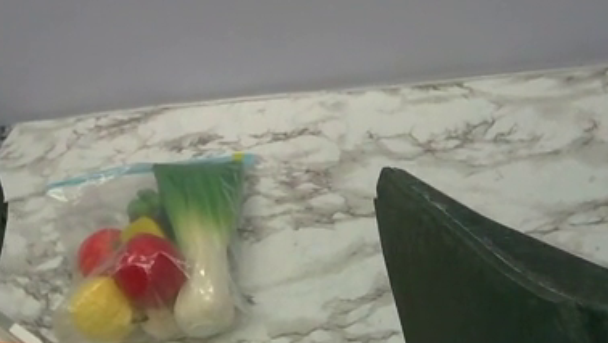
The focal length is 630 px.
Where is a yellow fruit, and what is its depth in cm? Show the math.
Position in the image: (100, 308)
Edges: (80, 285), (120, 340)
Size in pixels = sqrt((120 - 80)**2 + (340 - 285)**2) = 68 px
Real size ~ 7.0 cm
Distance = focal length * real size / size in pixels = 630 * 7.0 / 68 = 64.9 cm
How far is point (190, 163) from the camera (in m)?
0.80
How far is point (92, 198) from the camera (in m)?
0.90
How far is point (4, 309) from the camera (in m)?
0.80
